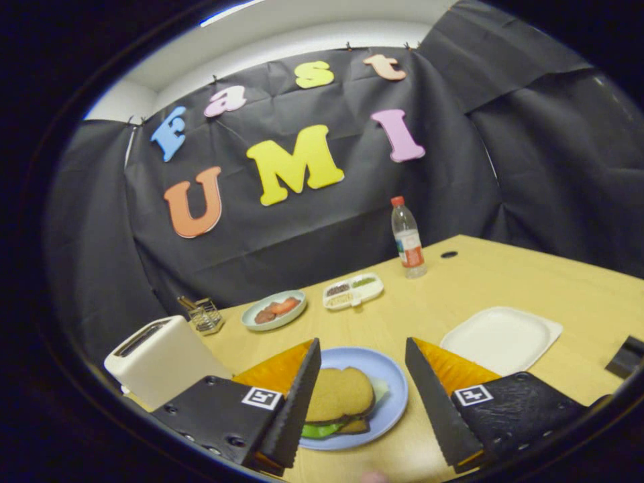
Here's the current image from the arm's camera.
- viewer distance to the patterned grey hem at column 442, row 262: no patterned grey hem in this image
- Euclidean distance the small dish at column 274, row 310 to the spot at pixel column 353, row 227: 476 millimeters
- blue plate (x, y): column 392, row 389
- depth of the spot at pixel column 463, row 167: 776 millimeters
